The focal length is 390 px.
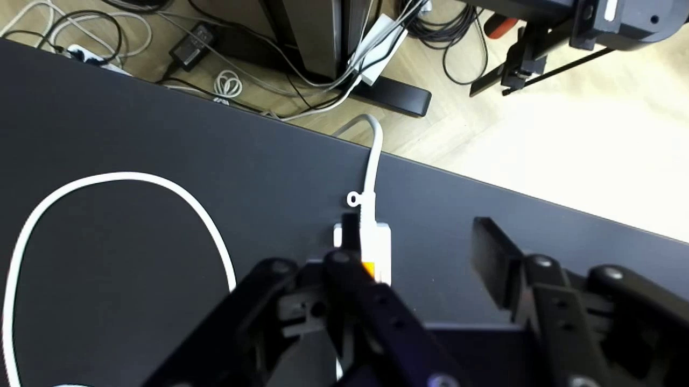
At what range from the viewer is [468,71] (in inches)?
47.67

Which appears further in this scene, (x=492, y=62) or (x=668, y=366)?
(x=492, y=62)

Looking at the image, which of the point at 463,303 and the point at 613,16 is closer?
the point at 613,16

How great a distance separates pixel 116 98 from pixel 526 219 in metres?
0.40

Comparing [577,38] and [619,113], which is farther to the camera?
[619,113]

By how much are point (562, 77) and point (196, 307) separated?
1.25 metres

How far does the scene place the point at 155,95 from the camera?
1.207 ft

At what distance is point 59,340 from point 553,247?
484mm

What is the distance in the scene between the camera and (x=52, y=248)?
375 millimetres

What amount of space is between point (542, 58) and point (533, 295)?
33.8 centimetres

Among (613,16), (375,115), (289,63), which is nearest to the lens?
(613,16)

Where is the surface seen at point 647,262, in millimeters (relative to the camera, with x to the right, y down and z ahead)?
(294, 65, 387)

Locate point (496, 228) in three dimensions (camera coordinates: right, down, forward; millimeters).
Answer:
(57, 12, 152)

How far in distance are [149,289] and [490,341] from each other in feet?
1.20

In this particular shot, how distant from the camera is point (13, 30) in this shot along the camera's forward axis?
1.09 m

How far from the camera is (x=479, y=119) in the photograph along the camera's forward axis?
1.21 m

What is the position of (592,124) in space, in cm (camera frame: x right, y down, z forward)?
(75.4, -22.0, 121.5)

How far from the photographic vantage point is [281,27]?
0.97 metres

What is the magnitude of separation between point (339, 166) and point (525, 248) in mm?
197

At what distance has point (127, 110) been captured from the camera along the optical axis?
0.37 m

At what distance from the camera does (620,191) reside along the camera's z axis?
4.017 ft

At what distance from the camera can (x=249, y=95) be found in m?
1.15

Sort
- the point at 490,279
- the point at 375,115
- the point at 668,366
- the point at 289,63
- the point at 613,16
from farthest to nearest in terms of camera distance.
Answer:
the point at 375,115, the point at 289,63, the point at 613,16, the point at 490,279, the point at 668,366
